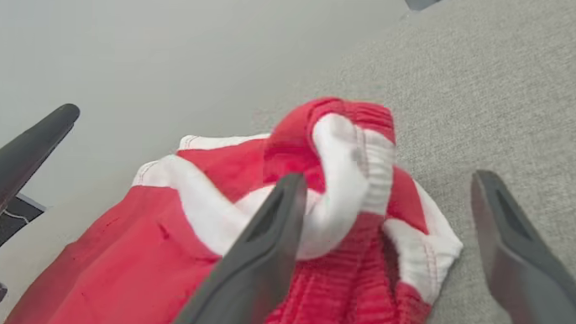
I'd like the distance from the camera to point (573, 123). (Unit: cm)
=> That's 12.9 centimetres.
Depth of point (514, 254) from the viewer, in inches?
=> Somewhere near 2.8 inches.
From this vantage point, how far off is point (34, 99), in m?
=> Around 0.859 metres.
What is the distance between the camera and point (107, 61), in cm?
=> Looks like 75.8 centimetres.
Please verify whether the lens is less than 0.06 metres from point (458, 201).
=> No
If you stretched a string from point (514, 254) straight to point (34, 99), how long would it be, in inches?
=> Looks like 37.0 inches.
